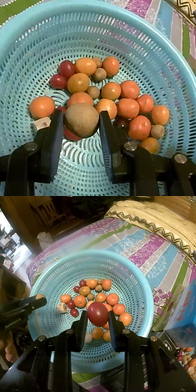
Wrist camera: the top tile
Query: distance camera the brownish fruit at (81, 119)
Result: 11.0 centimeters.
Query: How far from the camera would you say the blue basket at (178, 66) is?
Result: 28.8 centimeters.
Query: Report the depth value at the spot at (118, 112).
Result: 28.6 centimeters.
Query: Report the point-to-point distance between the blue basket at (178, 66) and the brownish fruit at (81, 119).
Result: 25.3 centimeters.
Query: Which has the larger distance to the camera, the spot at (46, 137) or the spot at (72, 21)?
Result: The spot at (72, 21).
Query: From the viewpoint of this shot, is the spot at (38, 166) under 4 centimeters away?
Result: No.
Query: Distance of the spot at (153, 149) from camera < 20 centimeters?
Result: No.
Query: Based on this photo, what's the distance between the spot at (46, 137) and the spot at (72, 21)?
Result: 21.6 centimeters.
